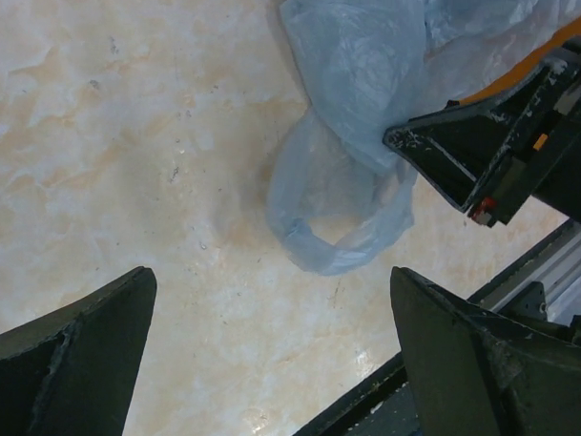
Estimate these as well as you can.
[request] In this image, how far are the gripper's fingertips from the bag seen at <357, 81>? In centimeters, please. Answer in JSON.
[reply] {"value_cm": 18.7}
